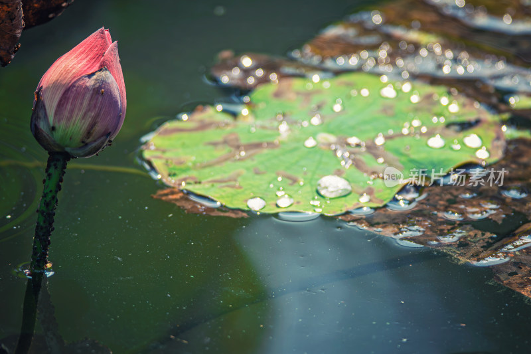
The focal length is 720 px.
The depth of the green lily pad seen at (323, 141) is 66.5 cm.
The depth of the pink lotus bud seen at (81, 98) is 45.0 cm.
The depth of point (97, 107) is 45.4 cm.
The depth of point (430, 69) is 83.8 cm.
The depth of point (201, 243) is 56.8 cm.
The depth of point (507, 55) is 86.3 cm.
